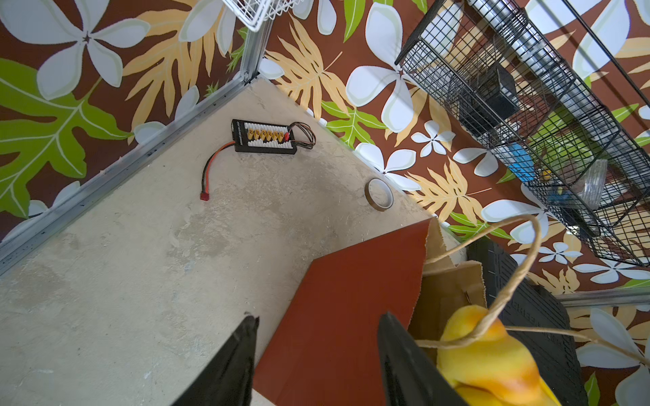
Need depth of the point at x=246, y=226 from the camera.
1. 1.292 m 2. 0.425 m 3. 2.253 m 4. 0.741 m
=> 2. 0.425 m
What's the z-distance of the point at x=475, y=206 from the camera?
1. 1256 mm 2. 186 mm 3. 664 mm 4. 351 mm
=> 3. 664 mm
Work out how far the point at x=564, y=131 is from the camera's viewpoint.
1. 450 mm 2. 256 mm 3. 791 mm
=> 1. 450 mm
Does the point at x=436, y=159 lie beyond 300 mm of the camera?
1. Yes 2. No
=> 1. Yes
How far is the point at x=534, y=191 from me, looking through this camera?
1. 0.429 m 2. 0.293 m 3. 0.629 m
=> 1. 0.429 m
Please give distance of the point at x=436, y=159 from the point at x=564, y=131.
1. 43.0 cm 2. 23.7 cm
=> 2. 23.7 cm
